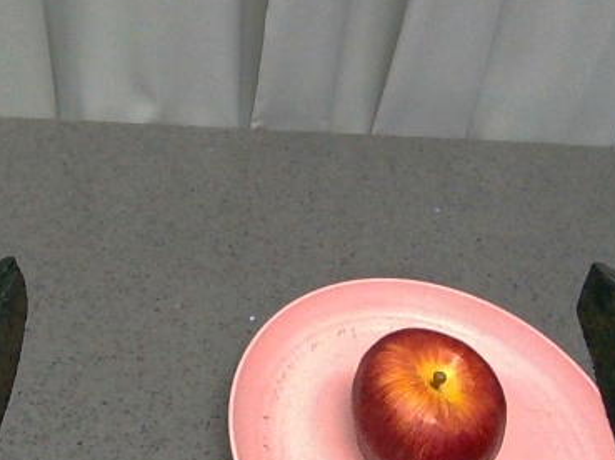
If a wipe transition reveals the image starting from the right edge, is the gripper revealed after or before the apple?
after
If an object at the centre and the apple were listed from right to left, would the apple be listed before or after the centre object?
before
